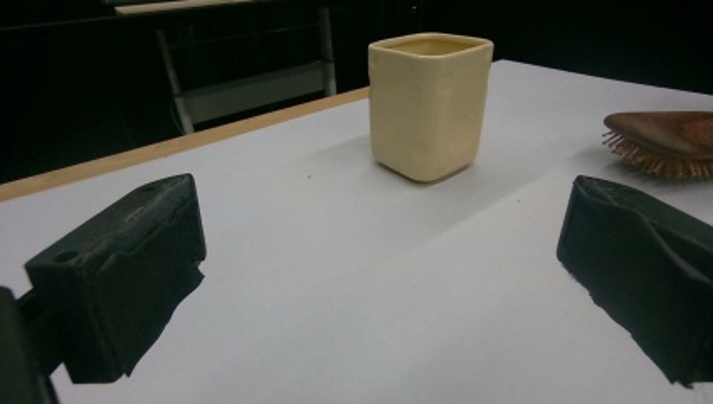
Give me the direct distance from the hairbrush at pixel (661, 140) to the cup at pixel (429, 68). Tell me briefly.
About 0.217 m.
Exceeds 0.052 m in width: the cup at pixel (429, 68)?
Yes
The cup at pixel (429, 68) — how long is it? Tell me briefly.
Probably 0.136 m.
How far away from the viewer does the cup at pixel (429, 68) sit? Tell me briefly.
0.264 m from the camera.
